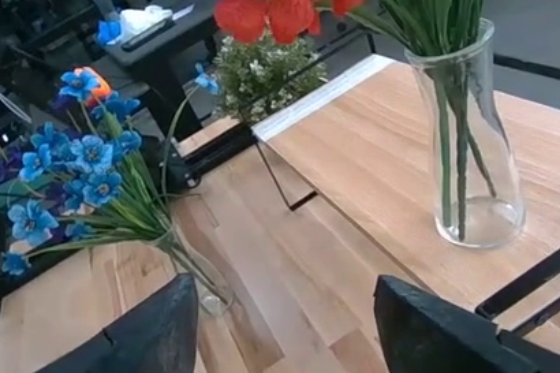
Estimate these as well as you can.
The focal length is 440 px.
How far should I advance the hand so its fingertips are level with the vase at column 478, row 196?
Estimated 176 mm.

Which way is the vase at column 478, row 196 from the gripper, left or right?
Right, I think.

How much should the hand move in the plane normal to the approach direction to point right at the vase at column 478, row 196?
Move 137 mm to the right and 33 mm down.

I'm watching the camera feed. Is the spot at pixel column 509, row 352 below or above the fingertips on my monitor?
In the frame, the spot at pixel column 509, row 352 is below the fingertips.

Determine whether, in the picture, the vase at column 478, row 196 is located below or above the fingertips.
In the picture, the vase at column 478, row 196 is above the fingertips.

